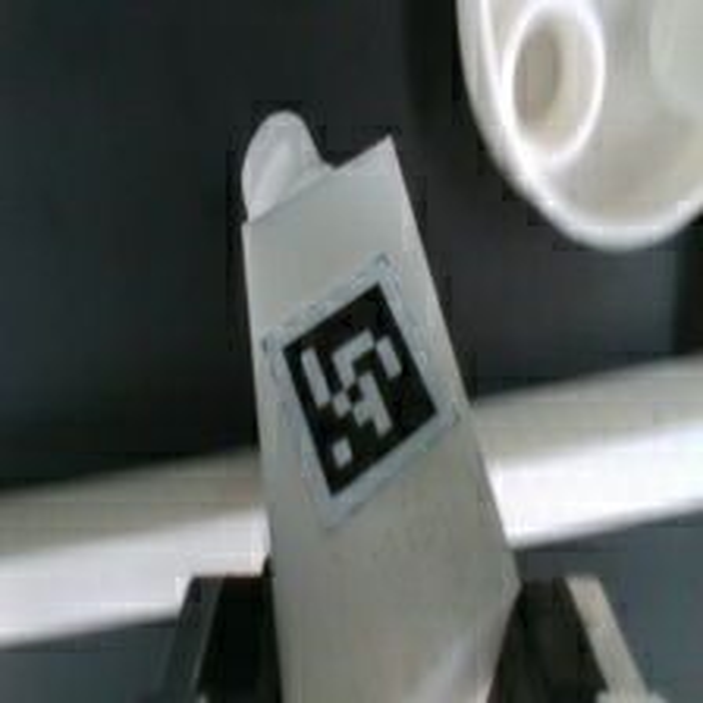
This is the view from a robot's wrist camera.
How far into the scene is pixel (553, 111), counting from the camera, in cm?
Close to 17cm.

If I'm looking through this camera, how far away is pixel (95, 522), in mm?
It's roughly 193mm from the lens.

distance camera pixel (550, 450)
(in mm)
It's about 184mm away.

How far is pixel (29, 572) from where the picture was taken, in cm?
Approximately 18cm.

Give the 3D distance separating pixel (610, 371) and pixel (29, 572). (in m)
roughly 0.23m

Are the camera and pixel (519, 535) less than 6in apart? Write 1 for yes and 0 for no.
0

